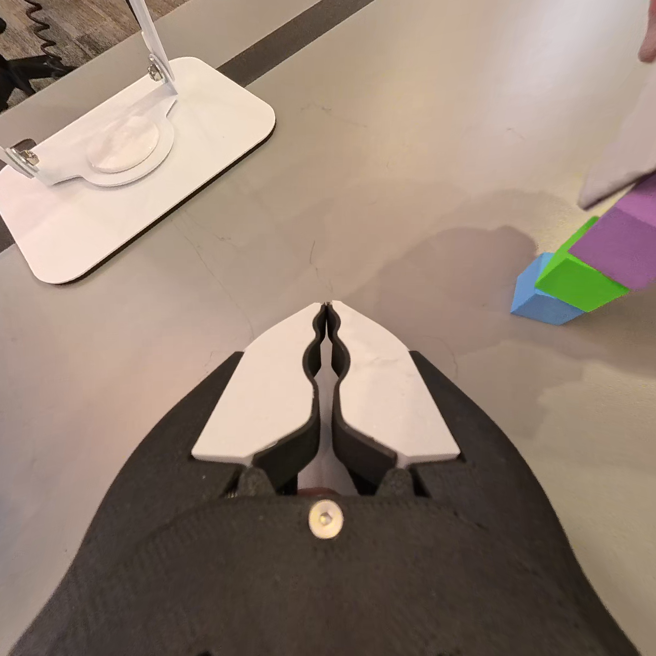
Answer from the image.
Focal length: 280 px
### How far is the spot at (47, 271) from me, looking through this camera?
8.0 in

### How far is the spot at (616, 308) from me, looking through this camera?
6.0 in

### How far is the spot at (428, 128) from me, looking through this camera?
8.4 in

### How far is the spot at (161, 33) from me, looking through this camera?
12.0 in

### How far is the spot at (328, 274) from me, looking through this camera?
7.1 in

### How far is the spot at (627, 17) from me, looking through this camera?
8.9 in

